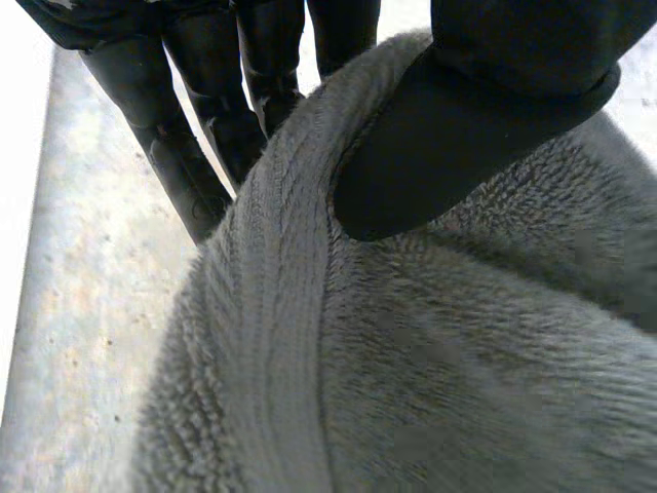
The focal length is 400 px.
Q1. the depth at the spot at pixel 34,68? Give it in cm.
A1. 69.7 cm

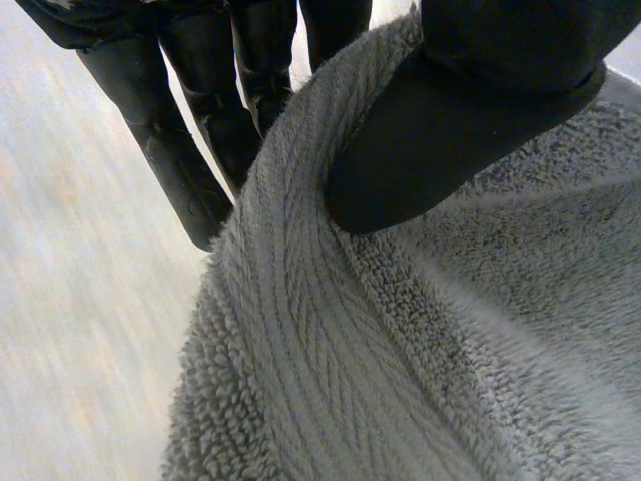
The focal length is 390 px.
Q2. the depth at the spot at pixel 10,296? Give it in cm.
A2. 42.7 cm

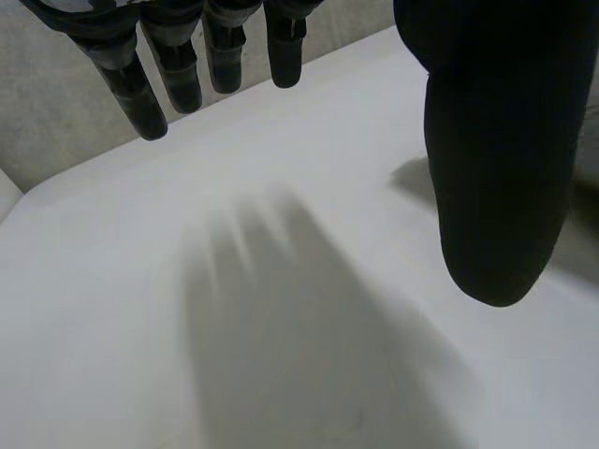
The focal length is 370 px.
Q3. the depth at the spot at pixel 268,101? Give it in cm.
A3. 52.0 cm

